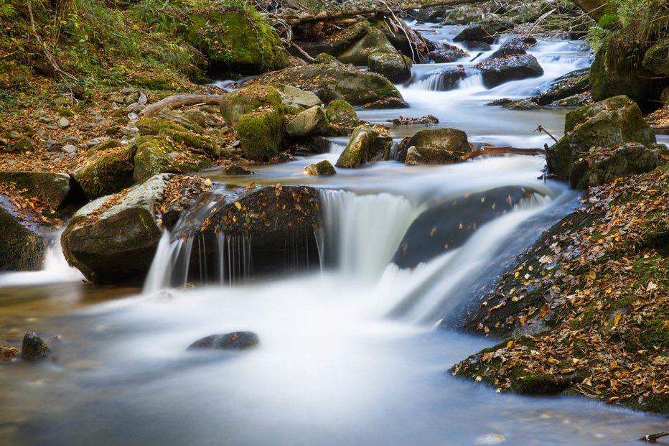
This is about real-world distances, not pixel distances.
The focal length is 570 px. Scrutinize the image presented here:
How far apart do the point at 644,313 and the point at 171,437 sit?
345 centimetres

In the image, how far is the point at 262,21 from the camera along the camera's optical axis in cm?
1880

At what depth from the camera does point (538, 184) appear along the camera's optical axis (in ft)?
24.3

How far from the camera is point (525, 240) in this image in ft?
20.3

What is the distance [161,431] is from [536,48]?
74.6 ft

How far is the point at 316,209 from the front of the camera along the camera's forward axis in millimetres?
7430

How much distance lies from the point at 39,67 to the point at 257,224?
908 centimetres

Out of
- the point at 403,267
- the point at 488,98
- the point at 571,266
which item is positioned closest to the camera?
the point at 571,266

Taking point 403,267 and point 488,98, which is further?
point 488,98

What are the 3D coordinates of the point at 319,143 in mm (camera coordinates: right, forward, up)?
(-282, 10984, 1529)

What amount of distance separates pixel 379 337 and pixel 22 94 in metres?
9.88

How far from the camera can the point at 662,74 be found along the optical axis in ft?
38.8

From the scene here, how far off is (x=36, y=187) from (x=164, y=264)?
2786 mm

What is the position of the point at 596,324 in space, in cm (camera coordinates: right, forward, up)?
(193, 423, -75)

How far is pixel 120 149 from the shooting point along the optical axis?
957 centimetres

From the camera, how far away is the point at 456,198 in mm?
7422

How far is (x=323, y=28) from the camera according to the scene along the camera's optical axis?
2216 cm

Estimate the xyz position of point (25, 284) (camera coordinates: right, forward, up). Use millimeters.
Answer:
(-3964, 7344, -792)

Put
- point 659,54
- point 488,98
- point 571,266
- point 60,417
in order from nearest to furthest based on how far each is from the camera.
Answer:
1. point 60,417
2. point 571,266
3. point 659,54
4. point 488,98

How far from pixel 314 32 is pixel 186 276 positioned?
1688 cm

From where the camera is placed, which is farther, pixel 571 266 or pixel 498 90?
pixel 498 90

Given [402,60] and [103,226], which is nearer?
[103,226]

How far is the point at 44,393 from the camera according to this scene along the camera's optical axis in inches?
180
